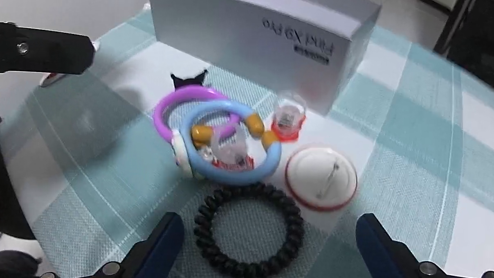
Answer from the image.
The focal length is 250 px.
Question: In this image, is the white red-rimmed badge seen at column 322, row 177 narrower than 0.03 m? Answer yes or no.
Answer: No

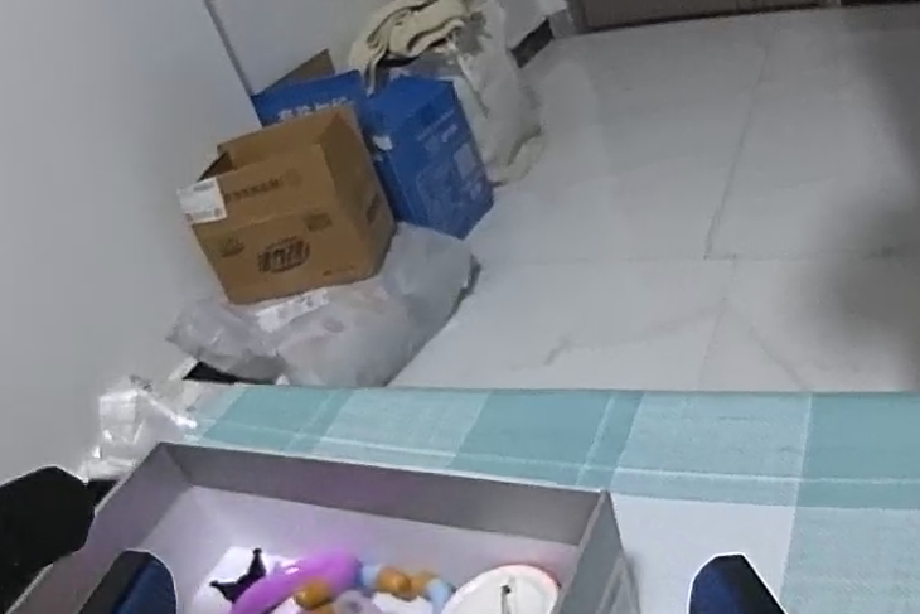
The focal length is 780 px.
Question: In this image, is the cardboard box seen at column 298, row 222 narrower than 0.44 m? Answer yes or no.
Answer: Yes

